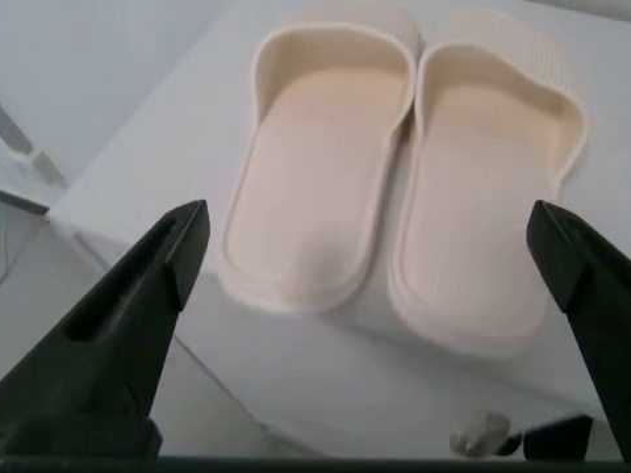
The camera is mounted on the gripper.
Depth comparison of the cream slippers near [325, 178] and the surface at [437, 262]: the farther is the cream slippers near [325, 178].
